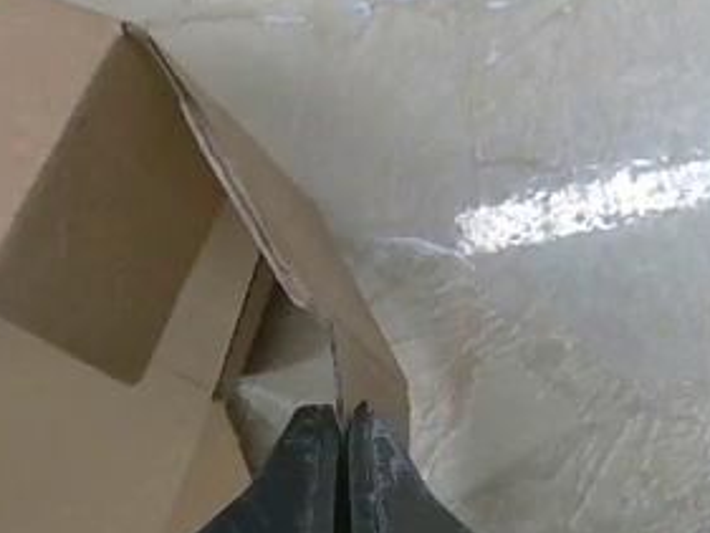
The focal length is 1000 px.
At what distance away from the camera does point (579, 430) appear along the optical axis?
0.22 meters

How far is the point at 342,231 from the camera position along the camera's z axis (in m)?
0.24

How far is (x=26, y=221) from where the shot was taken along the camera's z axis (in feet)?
0.51

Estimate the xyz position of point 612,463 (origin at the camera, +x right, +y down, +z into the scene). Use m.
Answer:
(0.057, 0.044, 0.219)

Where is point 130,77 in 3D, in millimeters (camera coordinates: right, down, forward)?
(-37, -31, 167)

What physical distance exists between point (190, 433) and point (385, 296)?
0.193 feet

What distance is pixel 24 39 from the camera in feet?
0.54

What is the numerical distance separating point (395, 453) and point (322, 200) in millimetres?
128

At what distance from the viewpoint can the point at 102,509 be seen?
248 mm

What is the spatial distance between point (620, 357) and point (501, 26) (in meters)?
0.08

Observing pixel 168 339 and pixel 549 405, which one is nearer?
pixel 549 405

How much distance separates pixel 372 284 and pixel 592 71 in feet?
0.23

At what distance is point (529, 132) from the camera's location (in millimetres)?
231

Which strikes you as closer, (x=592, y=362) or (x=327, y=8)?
(x=592, y=362)

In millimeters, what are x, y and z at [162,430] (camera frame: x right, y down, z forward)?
(-48, 41, 245)

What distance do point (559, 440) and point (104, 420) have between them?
0.11 meters

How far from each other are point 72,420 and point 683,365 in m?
0.15

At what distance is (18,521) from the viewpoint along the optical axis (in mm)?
254

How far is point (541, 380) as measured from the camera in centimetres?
22.5

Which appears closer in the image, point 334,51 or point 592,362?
point 592,362

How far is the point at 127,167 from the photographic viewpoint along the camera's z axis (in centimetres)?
17.5
